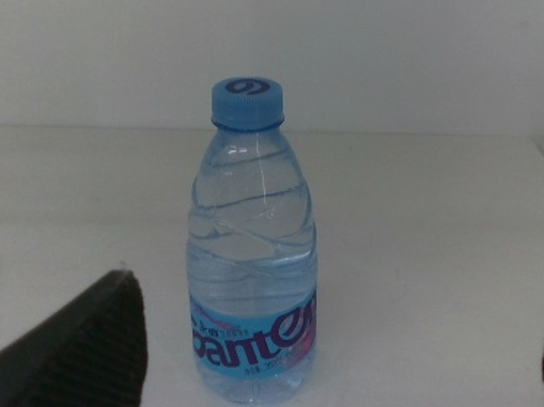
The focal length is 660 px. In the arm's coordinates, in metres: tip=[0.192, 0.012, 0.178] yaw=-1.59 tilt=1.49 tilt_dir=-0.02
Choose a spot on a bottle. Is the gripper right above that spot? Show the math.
Bottle: pixel (251, 258)
Going straight down, the gripper lands: below the picture
Gap right in the picture ≈ -0.030 m
Gap up in the picture ≈ 0.168 m
Picture right, in the arm's axes = (cos(yaw), sin(yaw)) = (cos(-1.59), sin(-1.59)) = (-0.019, -1.000)
Picture up, in the arm's axes = (-sin(yaw), cos(yaw)) = (1.000, -0.019)
Move = gap right · picture right + gap up · picture up = -0.030 · (-0.019, -1.000) + 0.168 · (1.000, -0.019) = (0.169, 0.027) m
New position = tip + move = (0.192, 0.012) + (0.169, 0.027) = (0.361, 0.039) m
Distance to move = √(0.169² + 0.027²) = 0.171 m
Lined up (within 0.02 m)? 0.171 ≥ 0.02, so no
